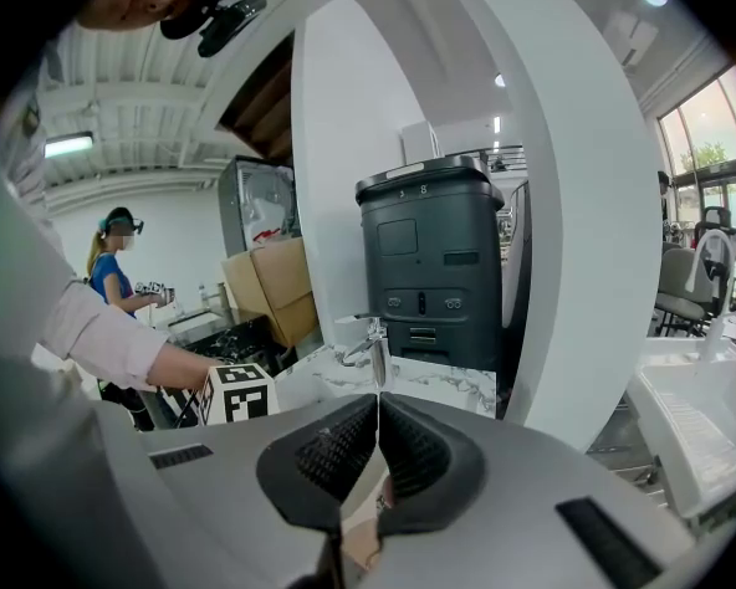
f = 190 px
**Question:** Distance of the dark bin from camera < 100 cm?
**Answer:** yes

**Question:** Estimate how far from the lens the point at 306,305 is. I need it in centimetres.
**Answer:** 91

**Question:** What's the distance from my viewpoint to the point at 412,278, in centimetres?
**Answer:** 70

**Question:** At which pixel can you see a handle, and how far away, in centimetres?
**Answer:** 378,332, 35 cm

